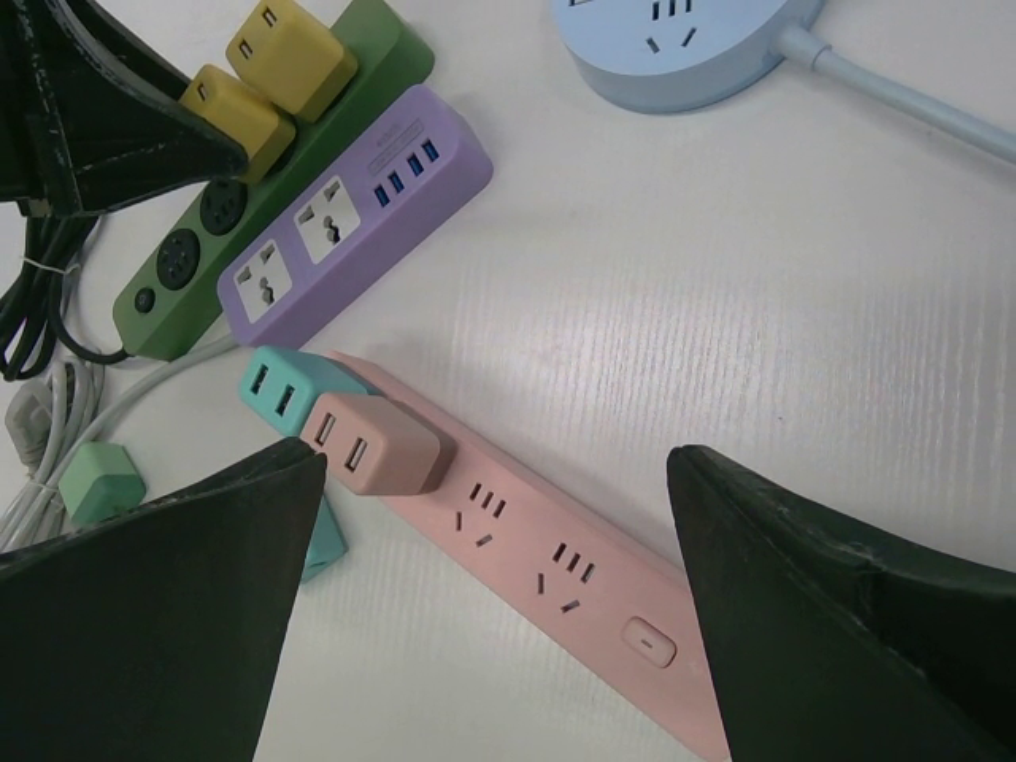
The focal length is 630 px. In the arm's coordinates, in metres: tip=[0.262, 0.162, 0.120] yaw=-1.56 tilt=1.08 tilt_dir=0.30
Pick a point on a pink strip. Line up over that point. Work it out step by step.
Pink strip: at (540, 556)
Spot straight below the gripper: (632, 459)
Error right in the picture ~ -0.027 m
Error up in the picture ~ -0.037 m
Picture right, in the arm's axes = (cos(yaw), sin(yaw)) = (cos(-1.56), sin(-1.56)) = (0.011, -1.000)
Picture up, in the arm's axes = (-sin(yaw), cos(yaw)) = (1.000, 0.011)
Move = error right * picture right + error up * picture up = -0.027 * (0.011, -1.000) + (-0.037) * (1.000, 0.011) = (-0.037, 0.027) m
Target = tip + move = (0.262, 0.162) + (-0.037, 0.027) = (0.225, 0.189) m
Length of the move = sqrt((-0.037)**2 + 0.027**2) = 0.046 m
Lined up to begin with (within 0.02 m)? 0.046 >= 0.02, so no
